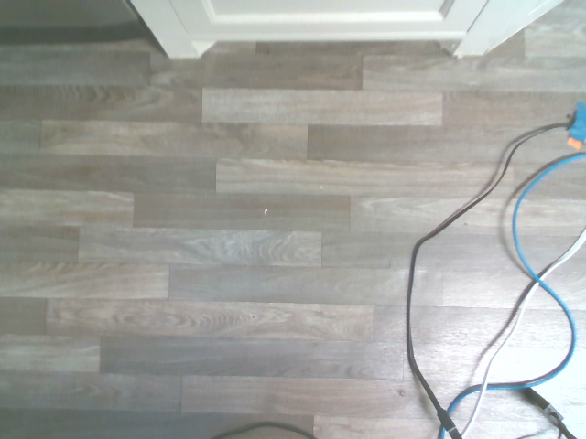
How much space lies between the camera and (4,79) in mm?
1037

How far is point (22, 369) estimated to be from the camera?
997 millimetres

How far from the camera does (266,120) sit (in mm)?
1021

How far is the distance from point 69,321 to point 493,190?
0.795 metres

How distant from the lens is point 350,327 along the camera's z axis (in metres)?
0.984

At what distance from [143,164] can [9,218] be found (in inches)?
10.24

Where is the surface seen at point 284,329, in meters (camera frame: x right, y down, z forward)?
(-0.018, 0.202, 0.987)

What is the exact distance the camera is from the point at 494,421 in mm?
968

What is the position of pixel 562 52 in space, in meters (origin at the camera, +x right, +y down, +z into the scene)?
(0.487, -0.299, 1.018)

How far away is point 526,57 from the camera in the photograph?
1.019 meters

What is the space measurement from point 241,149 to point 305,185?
0.443 ft

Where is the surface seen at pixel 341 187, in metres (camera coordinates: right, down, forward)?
(0.086, -0.052, 1.008)

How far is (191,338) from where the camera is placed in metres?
0.991

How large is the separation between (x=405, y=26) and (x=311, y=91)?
208 millimetres

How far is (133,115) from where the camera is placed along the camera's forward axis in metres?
1.026

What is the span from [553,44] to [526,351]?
0.555 metres

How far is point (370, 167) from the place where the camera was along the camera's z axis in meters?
1.010

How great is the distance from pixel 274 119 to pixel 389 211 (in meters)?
0.270
